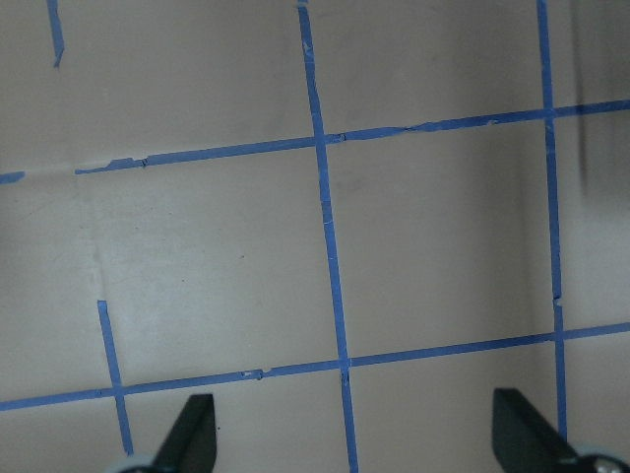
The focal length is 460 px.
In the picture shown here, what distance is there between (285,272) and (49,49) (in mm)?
322

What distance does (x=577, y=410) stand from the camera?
20.27 inches

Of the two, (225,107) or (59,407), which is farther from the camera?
(59,407)

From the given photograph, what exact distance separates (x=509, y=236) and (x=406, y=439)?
0.826 feet

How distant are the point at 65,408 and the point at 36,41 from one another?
1.253 feet

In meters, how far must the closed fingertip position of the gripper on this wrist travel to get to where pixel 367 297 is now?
0.333

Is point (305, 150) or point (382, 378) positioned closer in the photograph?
point (305, 150)

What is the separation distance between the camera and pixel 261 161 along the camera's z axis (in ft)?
1.537

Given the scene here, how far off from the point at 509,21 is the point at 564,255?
0.249 meters

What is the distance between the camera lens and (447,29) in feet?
1.498

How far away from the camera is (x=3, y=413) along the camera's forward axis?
0.496 metres

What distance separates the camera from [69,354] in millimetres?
489

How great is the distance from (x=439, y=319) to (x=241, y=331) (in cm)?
21.4

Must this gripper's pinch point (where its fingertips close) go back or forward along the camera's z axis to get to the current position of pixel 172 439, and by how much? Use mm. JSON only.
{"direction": "back", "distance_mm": 43}

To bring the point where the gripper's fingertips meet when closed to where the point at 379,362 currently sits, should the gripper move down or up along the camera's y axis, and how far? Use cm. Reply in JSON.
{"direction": "down", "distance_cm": 8.0}

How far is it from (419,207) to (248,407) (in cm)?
28.6

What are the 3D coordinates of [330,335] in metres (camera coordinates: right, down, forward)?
(0.014, 0.107, 0.495)

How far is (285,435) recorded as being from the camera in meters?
0.509

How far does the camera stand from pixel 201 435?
0.423 ft

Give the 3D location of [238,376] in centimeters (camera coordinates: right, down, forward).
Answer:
(-8.5, 15.3, 49.8)

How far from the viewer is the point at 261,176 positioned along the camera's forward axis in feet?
1.544

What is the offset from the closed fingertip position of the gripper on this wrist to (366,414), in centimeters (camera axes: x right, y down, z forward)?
(4.3, 14.0, 34.8)

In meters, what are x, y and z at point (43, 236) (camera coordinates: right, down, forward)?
(-0.282, -0.001, 0.472)

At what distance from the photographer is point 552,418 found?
515 millimetres
